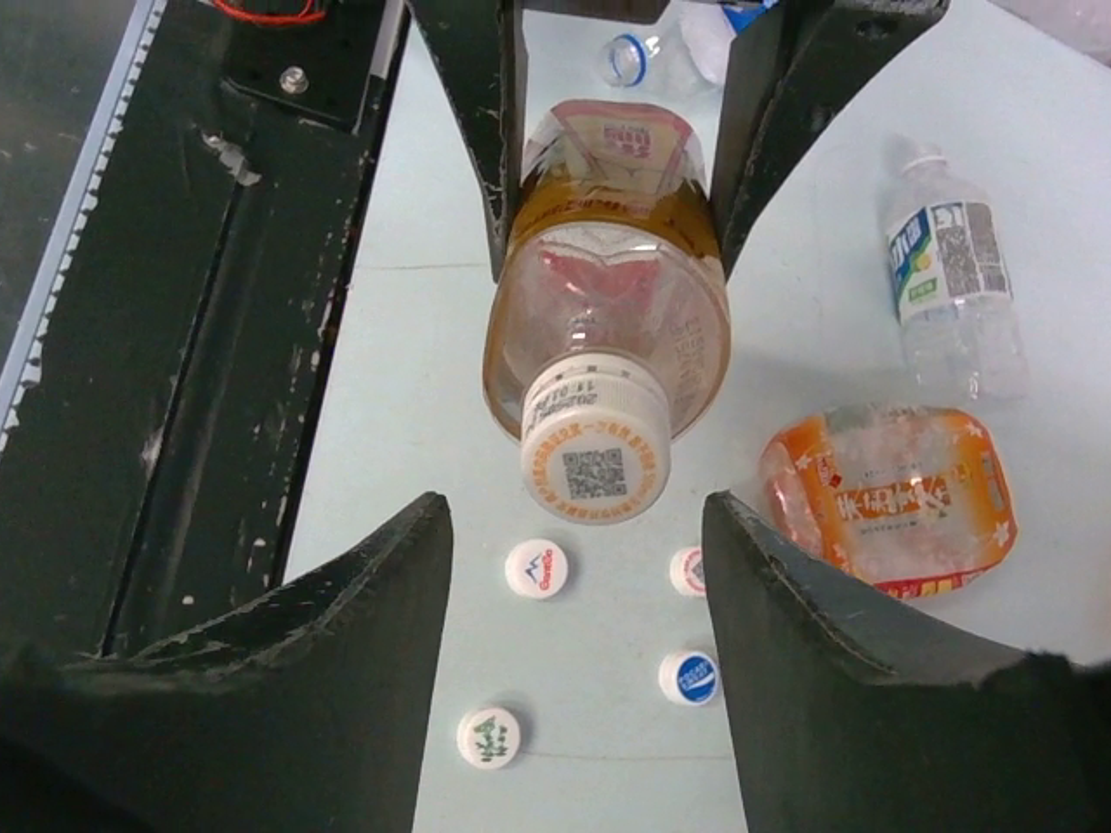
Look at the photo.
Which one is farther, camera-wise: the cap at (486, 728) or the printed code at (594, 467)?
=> The cap.
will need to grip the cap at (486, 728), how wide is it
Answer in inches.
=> 1.2 inches.
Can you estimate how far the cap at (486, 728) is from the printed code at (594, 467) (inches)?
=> 10.5 inches.
